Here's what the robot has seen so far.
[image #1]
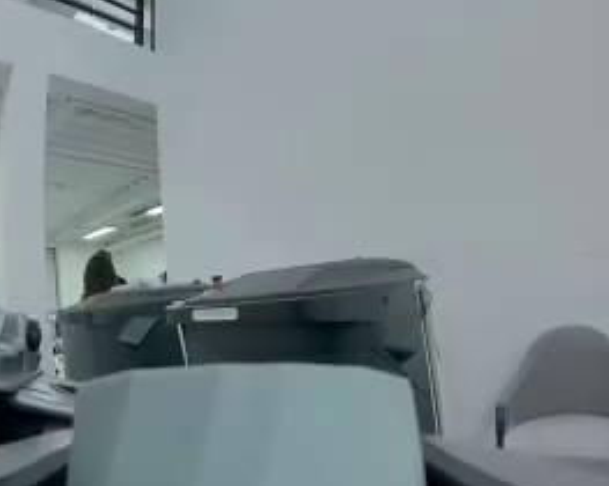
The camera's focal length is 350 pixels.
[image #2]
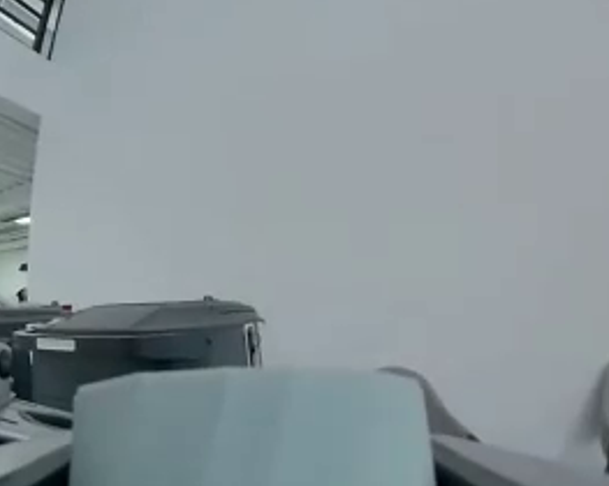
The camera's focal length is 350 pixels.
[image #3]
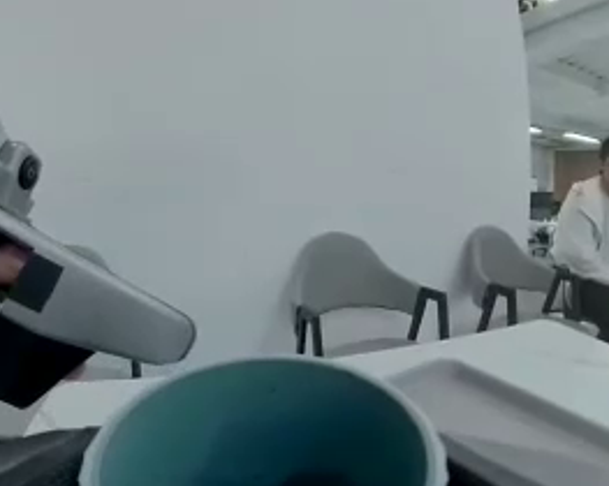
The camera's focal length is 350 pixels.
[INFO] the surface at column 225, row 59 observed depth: 108.4 cm
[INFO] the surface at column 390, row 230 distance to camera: 134.2 cm
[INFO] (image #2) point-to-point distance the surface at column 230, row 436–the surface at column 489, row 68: 167.5 cm
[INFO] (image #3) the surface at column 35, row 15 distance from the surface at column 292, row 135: 97.7 cm
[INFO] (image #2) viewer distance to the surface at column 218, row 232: 143.3 cm
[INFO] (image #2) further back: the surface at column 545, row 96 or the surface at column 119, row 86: the surface at column 119, row 86
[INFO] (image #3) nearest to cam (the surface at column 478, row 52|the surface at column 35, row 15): the surface at column 35, row 15
